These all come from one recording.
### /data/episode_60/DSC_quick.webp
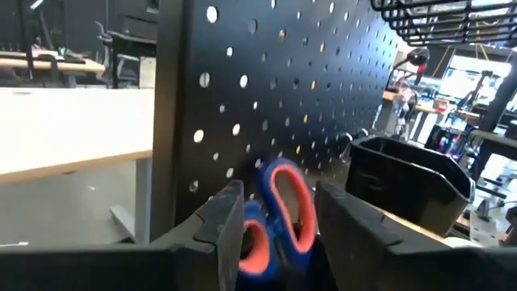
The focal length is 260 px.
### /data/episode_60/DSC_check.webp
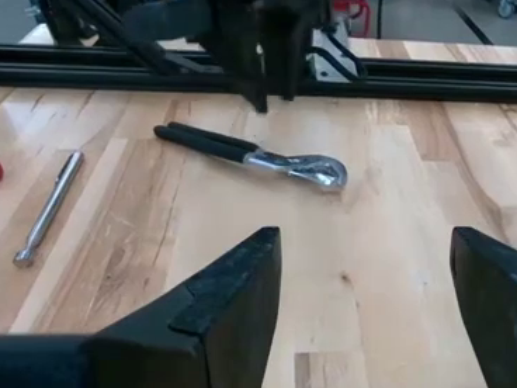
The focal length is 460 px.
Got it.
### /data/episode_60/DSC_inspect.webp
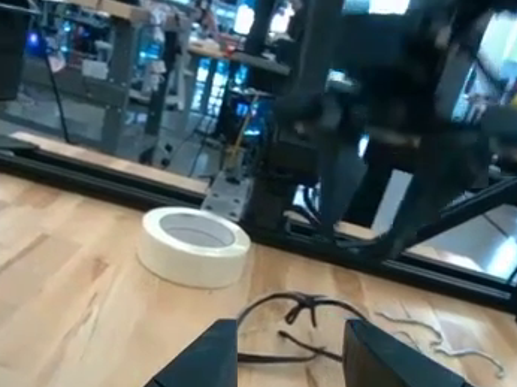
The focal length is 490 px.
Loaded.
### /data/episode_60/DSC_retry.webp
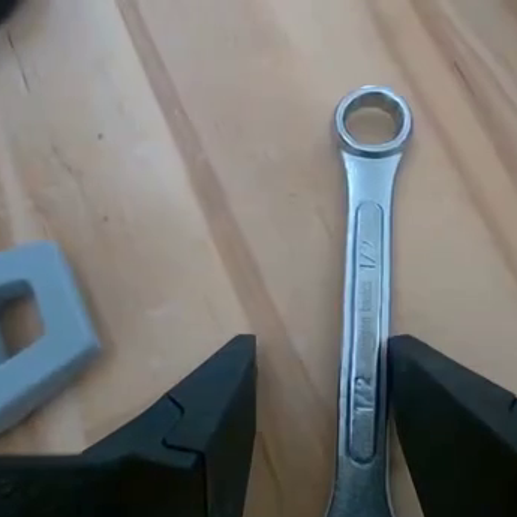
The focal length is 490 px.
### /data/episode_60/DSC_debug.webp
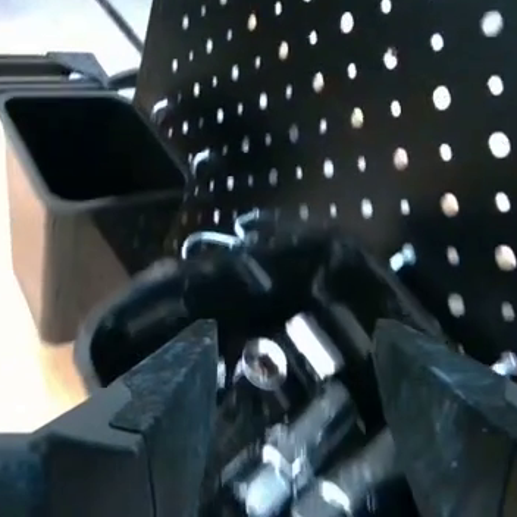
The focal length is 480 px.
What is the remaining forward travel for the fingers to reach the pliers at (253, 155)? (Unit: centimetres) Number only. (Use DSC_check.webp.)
30.1
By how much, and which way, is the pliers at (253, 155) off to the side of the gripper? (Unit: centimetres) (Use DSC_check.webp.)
7.8 to the left
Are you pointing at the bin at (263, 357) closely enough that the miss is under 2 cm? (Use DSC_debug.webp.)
no
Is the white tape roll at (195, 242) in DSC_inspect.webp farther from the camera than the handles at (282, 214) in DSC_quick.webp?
yes
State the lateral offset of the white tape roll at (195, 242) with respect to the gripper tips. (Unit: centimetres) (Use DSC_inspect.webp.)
7.4 to the left
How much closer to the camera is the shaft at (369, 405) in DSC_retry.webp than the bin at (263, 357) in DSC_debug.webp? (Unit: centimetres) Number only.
7.8
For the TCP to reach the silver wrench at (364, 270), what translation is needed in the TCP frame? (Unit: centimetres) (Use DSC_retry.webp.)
0.6 to the right, 1.9 up and 0.5 forward
